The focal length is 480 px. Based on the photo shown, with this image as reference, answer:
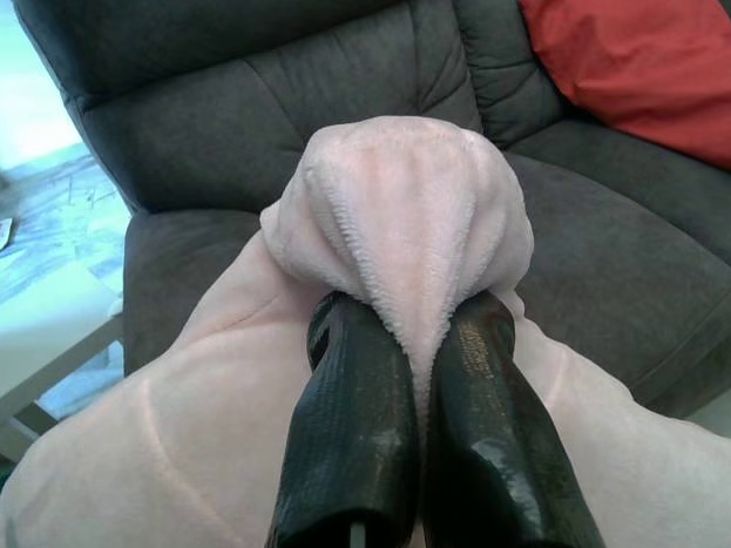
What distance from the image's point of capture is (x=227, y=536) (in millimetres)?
104

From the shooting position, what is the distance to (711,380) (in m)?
0.64

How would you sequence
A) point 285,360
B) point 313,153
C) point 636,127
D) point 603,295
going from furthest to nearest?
point 636,127 → point 603,295 → point 285,360 → point 313,153

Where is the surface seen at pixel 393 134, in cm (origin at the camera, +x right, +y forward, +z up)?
(0.5, 9.3, 2.7)

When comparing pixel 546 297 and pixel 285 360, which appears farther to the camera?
pixel 546 297

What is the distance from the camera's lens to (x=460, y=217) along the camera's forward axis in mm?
81

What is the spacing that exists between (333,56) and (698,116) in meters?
0.60

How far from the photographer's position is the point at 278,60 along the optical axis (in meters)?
0.78

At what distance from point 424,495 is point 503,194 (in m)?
0.06

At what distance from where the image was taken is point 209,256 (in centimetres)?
64.3

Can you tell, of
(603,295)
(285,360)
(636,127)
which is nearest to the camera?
(285,360)

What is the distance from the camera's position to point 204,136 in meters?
0.74

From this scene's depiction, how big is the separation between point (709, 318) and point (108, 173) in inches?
35.04

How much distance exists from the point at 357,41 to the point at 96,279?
744 millimetres

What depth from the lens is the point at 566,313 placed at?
57.3 centimetres

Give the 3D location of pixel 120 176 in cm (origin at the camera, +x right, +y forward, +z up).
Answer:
(-39.0, 75.4, 15.5)

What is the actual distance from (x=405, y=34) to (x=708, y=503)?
34.27 inches

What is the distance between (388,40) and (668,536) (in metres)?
0.86

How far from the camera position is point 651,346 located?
1.843 ft

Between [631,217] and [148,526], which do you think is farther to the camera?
[631,217]

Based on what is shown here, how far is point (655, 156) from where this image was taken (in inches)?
30.86

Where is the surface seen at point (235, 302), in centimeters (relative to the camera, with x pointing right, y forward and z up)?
(-3.6, 13.0, -0.8)

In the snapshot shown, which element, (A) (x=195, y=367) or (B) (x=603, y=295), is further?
(B) (x=603, y=295)
